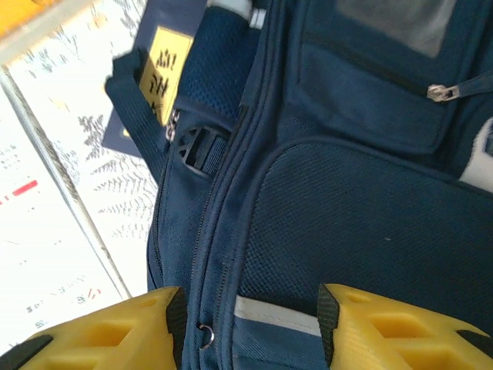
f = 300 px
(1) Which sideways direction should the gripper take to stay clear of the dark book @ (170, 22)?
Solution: right
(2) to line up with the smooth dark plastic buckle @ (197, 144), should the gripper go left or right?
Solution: left
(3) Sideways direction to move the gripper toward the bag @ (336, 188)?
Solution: right
